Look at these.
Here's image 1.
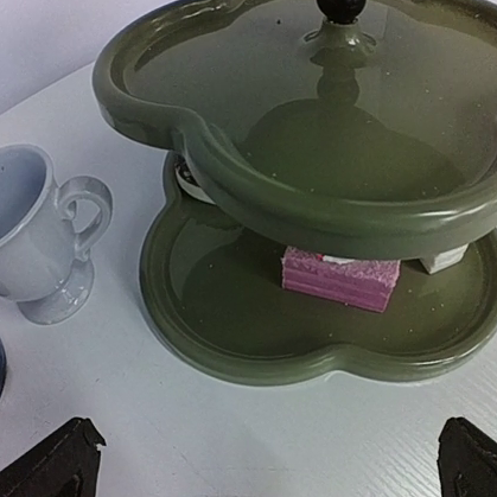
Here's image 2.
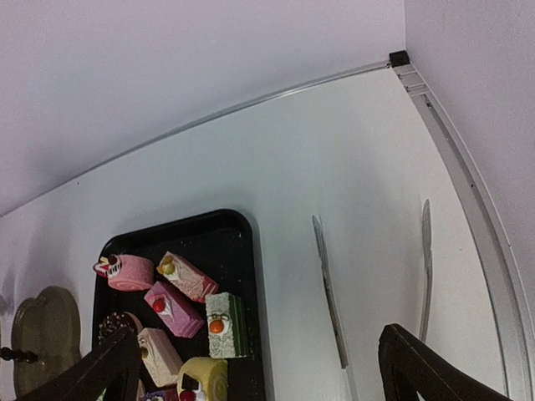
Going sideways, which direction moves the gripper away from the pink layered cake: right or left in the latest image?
Right.
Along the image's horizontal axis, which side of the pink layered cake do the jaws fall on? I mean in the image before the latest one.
Left.
